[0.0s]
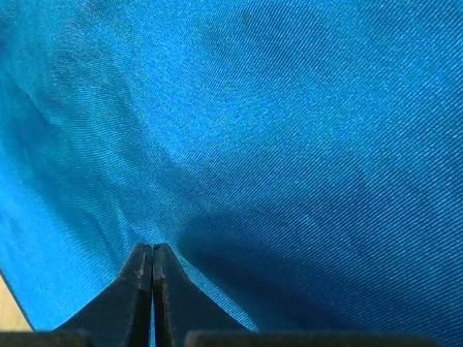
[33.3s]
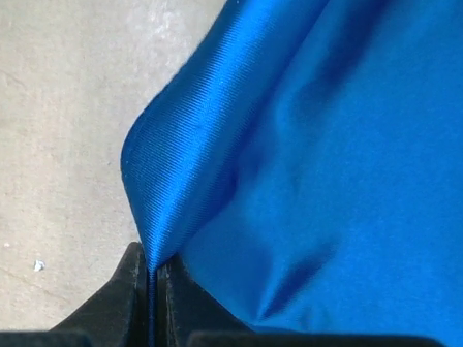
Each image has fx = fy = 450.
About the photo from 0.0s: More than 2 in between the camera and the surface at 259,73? Yes
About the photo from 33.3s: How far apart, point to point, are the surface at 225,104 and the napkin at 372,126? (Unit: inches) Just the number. 2.9
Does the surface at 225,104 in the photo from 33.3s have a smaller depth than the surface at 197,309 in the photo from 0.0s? No
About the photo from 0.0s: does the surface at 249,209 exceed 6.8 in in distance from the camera No
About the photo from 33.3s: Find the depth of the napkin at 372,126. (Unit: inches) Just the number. 7.0
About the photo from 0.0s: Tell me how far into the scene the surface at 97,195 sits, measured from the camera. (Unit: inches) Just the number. 7.0
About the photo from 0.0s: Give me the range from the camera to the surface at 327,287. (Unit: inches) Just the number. 4.6
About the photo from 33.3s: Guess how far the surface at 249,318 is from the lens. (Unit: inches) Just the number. 6.7
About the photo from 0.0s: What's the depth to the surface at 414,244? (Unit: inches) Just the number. 3.9
